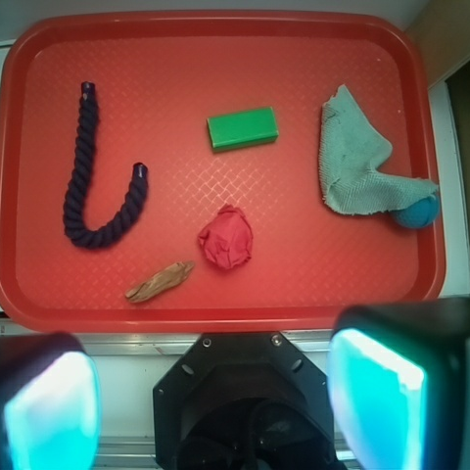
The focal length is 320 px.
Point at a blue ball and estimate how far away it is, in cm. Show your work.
Position in the image: (417, 214)
Opposite edges: (399, 223), (439, 206)
Apparent size = sqrt((439 - 399)^2 + (223 - 206)^2) = 43 px
True size: about 3.7 cm
Depth = focal length * true size / apparent size = 320 * 3.7 / 43 = 27.5 cm
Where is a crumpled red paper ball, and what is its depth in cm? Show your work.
Position in the image: (226, 239)
Opposite edges: (207, 261), (247, 222)
Apparent size = sqrt((247 - 207)^2 + (261 - 222)^2) = 56 px
True size: about 4.6 cm
Depth = focal length * true size / apparent size = 320 * 4.6 / 56 = 26.3 cm
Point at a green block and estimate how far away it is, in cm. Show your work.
Position in the image: (243, 128)
Opposite edges: (210, 135), (276, 123)
Apparent size = sqrt((276 - 210)^2 + (135 - 123)^2) = 67 px
True size: about 6.1 cm
Depth = focal length * true size / apparent size = 320 * 6.1 / 67 = 29.1 cm
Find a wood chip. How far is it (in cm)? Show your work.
Position in the image: (159, 282)
Opposite edges: (129, 302), (193, 263)
Apparent size = sqrt((193 - 129)^2 + (302 - 263)^2) = 75 px
True size: about 6.4 cm
Depth = focal length * true size / apparent size = 320 * 6.4 / 75 = 27.3 cm
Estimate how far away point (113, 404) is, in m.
0.286
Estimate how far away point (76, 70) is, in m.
0.307
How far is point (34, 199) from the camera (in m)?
0.293
